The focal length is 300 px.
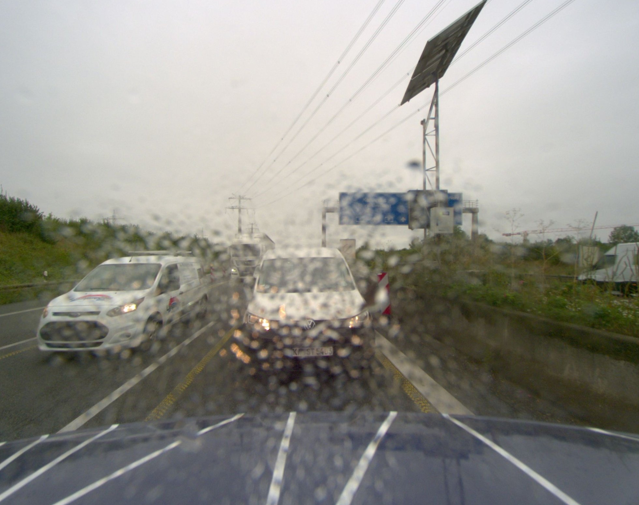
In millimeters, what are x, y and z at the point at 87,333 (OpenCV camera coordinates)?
(-3576, 1247, 4239)

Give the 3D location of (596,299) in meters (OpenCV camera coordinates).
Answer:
(3.86, 0.67, 4.53)

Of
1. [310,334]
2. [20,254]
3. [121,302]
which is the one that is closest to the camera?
[310,334]

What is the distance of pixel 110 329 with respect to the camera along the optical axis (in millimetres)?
4361

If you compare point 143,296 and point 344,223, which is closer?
point 143,296

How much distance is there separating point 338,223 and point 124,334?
35441mm

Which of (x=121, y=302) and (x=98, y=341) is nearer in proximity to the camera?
(x=98, y=341)

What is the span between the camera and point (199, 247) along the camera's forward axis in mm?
65798

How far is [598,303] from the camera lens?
426 centimetres

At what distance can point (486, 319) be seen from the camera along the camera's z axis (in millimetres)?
4391

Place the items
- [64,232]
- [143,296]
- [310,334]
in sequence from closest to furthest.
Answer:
[310,334], [143,296], [64,232]

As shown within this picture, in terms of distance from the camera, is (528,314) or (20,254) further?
(20,254)

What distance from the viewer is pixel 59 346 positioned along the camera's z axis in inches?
163

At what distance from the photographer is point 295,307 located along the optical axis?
4069 mm

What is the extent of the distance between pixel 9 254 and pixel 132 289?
20.8 m

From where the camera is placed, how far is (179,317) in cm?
634

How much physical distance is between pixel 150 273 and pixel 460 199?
136 ft

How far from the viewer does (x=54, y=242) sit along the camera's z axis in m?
24.6

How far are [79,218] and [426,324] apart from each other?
4239 cm

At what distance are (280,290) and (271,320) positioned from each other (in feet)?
6.84

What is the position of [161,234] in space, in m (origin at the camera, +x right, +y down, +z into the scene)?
(-29.19, -3.26, 52.27)

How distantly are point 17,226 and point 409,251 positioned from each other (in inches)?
2607

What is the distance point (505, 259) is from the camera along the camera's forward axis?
1566 inches
